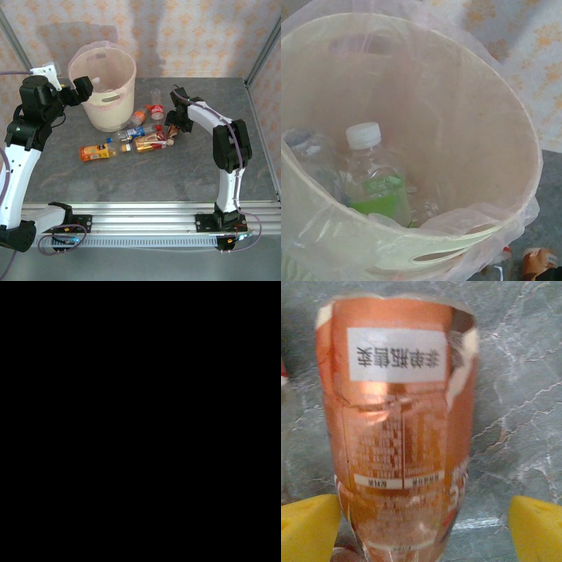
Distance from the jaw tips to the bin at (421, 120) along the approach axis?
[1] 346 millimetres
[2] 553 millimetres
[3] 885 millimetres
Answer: 1
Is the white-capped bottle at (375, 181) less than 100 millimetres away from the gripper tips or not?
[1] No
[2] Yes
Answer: 1
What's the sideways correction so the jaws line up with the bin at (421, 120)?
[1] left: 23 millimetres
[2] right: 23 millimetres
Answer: 1
